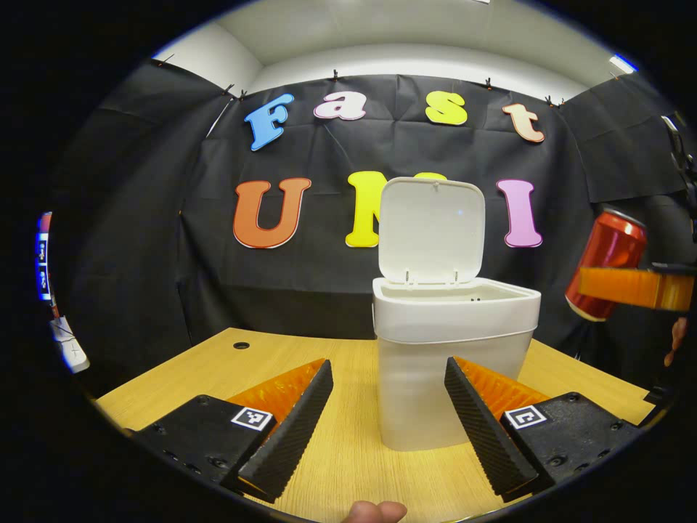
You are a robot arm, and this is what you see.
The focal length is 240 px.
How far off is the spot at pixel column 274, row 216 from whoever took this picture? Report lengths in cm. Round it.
76 centimetres

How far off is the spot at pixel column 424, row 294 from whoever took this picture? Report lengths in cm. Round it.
36 centimetres

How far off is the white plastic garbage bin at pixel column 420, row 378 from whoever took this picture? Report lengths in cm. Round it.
20 centimetres

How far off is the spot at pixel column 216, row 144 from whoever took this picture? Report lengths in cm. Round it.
76 centimetres

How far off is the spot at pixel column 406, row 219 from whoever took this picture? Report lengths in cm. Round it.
35 centimetres

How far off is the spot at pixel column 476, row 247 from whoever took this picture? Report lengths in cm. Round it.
34 centimetres

